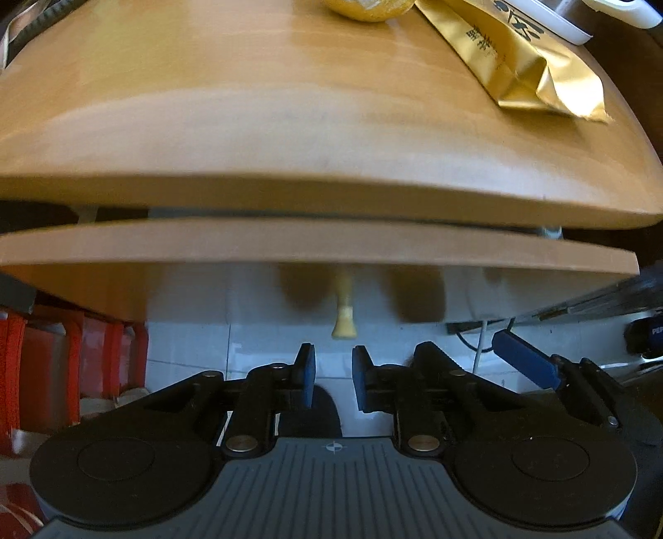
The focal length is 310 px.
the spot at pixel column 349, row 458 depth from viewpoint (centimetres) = 5.6
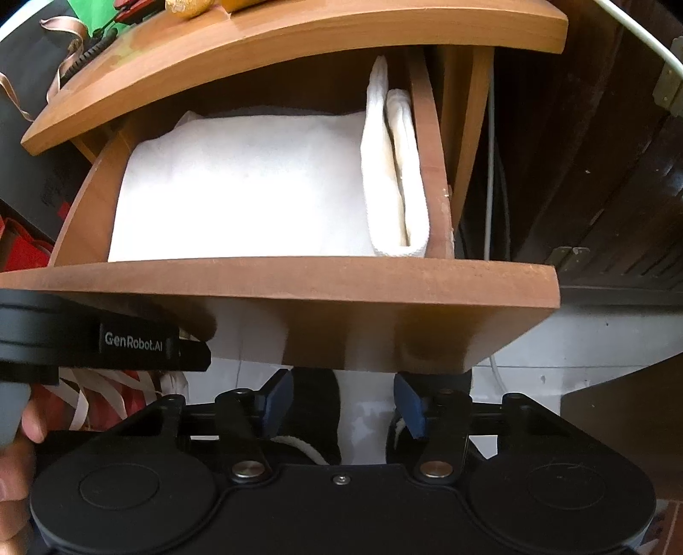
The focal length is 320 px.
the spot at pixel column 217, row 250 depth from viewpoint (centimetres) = 24.1
